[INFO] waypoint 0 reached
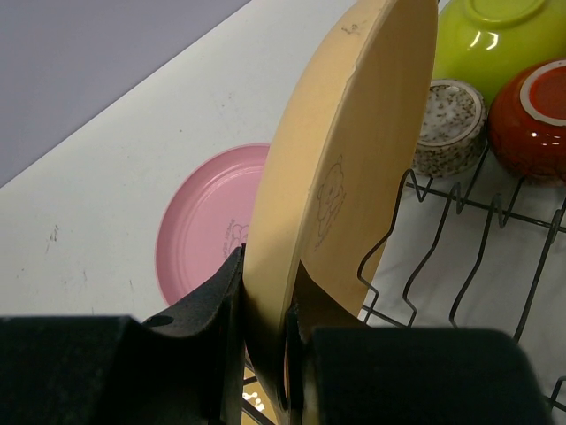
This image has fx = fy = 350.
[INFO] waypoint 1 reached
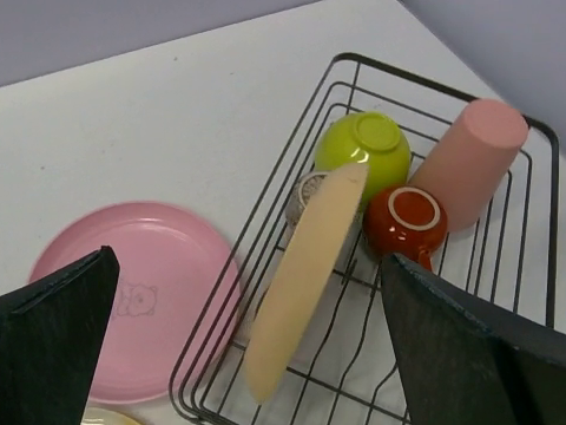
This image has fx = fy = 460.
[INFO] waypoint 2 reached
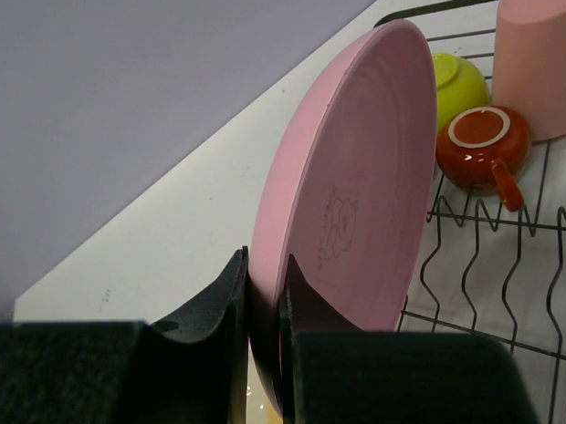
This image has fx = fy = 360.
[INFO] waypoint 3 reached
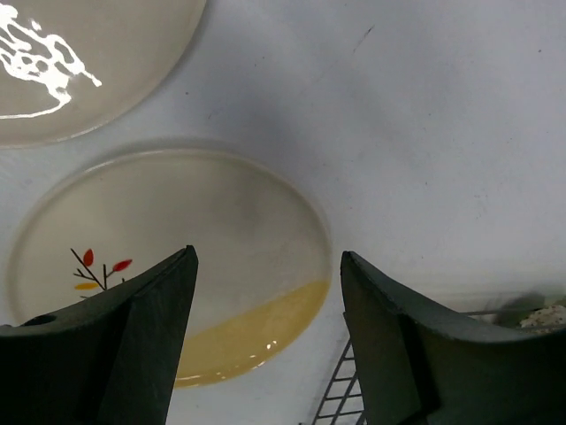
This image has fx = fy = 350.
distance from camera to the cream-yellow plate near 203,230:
224 millimetres
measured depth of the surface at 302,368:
334 millimetres
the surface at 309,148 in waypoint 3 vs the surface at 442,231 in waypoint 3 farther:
the surface at 442,231 in waypoint 3
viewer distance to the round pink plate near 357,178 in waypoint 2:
190 millimetres
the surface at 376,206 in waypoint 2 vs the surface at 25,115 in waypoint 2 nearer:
the surface at 376,206 in waypoint 2
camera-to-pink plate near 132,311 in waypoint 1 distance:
445 millimetres
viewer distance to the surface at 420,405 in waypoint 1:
114 millimetres
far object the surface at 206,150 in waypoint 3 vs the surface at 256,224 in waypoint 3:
the surface at 256,224 in waypoint 3
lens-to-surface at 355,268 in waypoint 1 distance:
489 millimetres
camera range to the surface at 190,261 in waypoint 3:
143 millimetres
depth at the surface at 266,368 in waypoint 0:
99 millimetres
